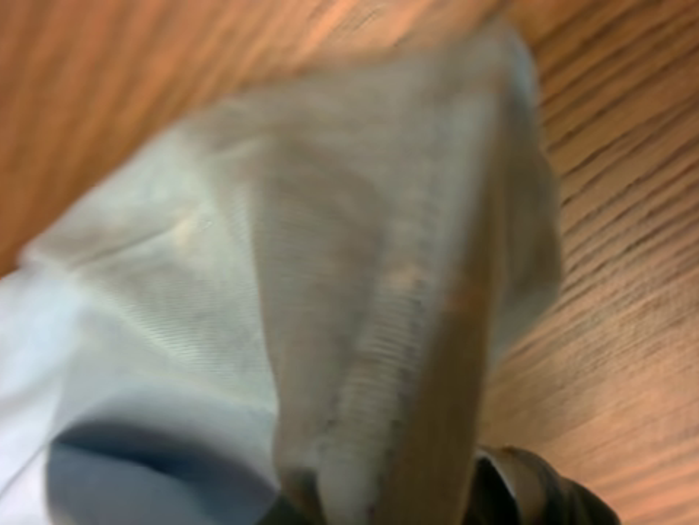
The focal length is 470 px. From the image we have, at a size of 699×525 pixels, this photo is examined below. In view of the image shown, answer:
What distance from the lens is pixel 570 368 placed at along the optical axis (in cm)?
14.9

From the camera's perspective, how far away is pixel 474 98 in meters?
0.119

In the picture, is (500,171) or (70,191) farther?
(70,191)

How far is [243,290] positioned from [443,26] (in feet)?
0.334

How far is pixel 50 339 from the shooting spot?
0.195m

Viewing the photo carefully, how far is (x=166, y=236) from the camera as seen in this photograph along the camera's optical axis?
0.525 feet

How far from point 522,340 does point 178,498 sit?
0.556 feet

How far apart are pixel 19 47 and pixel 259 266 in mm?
95

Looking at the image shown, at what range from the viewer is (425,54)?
0.117 meters

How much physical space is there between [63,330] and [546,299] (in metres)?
0.180

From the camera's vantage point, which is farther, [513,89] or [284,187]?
[284,187]

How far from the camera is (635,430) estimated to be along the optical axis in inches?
6.05

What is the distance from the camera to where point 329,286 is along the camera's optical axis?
0.153 metres

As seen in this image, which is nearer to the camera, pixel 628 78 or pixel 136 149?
pixel 628 78

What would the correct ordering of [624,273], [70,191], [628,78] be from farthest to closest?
[70,191] → [624,273] → [628,78]

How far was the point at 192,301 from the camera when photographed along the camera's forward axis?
16.8 cm

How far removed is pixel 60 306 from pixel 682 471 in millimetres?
234

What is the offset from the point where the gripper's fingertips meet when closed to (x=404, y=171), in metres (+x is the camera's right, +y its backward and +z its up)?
(0.011, -0.037, 0.060)

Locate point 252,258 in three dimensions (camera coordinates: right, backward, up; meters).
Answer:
(-0.031, -0.156, 0.001)

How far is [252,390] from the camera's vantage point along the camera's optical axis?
18.1 cm

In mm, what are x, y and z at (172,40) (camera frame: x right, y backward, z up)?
(-48, -130, 61)

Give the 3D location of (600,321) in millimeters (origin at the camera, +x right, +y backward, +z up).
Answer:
(76, -139, -18)

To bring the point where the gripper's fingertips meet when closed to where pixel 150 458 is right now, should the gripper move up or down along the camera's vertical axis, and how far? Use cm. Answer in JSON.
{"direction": "down", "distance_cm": 5.4}

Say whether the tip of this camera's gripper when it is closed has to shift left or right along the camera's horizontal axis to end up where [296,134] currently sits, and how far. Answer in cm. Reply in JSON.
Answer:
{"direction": "left", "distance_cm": 1.9}

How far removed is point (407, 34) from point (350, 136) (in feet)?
0.098

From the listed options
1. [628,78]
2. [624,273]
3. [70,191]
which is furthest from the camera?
[70,191]

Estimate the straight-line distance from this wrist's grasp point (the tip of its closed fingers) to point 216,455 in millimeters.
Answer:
135
